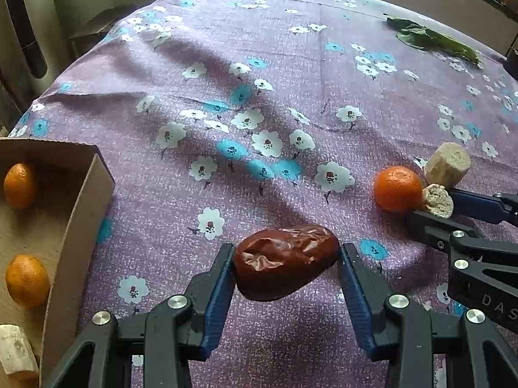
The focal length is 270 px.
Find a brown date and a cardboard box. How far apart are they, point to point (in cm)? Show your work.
Brown date: at (275, 262), depth ≈ 9.6 cm
Cardboard box: at (63, 216), depth ≈ 13.7 cm
Difference across the image ≈ 15.4 cm
Depth difference = 13.7 - 9.6 = 4.1 cm
Straight-line distance = √(difference across the image² + depth difference²) = √(15.4² + 4.1²) = 15.9 cm
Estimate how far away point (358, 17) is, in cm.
40.0
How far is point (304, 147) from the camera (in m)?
0.197
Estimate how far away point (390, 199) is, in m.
0.169
